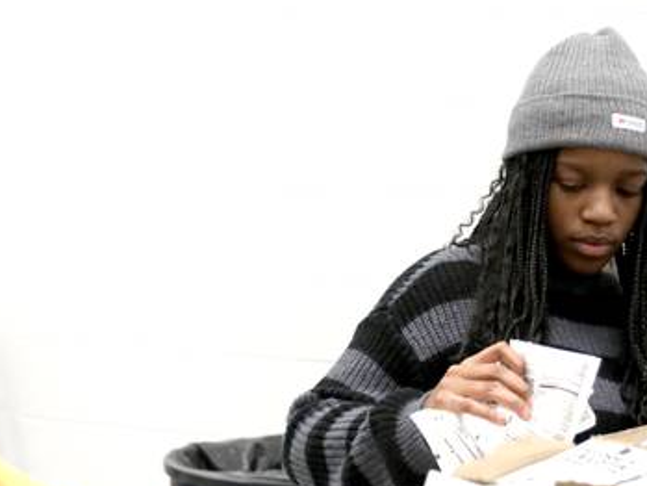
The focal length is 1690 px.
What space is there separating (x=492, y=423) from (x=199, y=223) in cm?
229

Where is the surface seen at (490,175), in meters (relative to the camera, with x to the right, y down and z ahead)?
(0.37, -0.15, 3.76)

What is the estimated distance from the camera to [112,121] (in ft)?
13.5

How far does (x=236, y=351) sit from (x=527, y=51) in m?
0.98

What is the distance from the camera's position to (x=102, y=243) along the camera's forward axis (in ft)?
13.6

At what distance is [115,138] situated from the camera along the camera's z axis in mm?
4117

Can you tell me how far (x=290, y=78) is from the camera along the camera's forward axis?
12.9 feet

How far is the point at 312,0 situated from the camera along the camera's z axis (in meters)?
3.90

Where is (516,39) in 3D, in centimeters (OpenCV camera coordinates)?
(42, -44, 372)

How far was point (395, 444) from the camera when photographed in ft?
6.61

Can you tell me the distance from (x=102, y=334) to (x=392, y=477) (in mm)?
2209

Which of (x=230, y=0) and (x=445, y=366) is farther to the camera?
(x=230, y=0)

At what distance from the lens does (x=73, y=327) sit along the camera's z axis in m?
4.18

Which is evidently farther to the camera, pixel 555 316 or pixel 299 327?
pixel 299 327

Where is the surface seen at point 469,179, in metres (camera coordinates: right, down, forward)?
(0.33, -0.14, 3.79)

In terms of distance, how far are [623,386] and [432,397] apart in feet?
1.37

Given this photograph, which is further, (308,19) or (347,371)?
(308,19)

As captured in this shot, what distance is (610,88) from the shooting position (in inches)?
87.3

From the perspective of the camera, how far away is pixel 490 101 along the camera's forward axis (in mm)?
3749

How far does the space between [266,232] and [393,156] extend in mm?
361

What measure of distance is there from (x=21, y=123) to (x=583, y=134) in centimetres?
229
